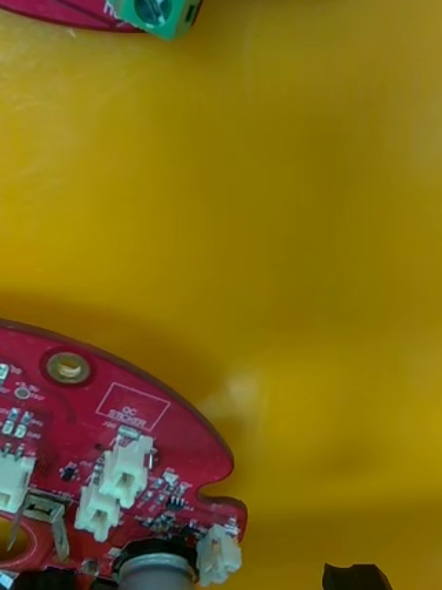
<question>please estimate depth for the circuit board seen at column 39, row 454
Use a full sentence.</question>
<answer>The circuit board seen at column 39, row 454 sits 8.7cm from the camera.</answer>
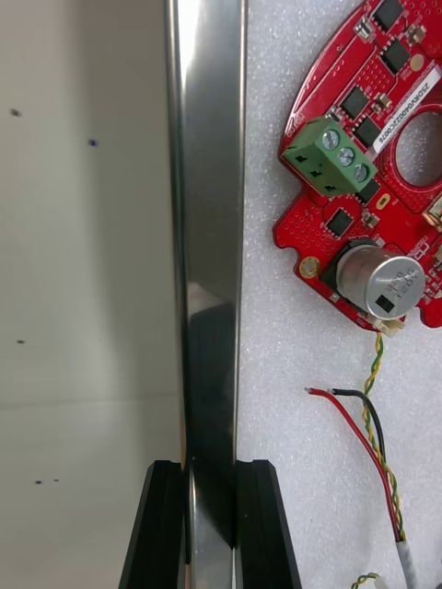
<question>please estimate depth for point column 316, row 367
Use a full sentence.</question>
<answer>Point column 316, row 367 sits 15.8cm from the camera.</answer>
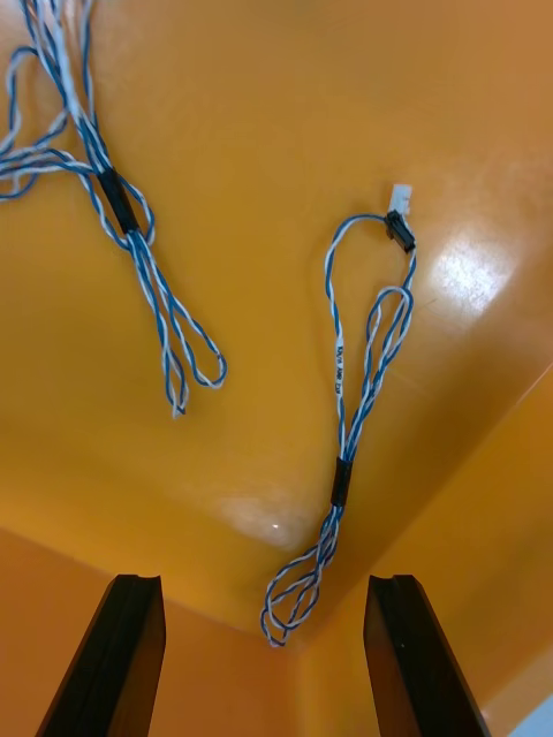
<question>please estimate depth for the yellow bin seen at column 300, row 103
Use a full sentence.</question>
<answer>The yellow bin seen at column 300, row 103 sits 13.0cm from the camera.</answer>
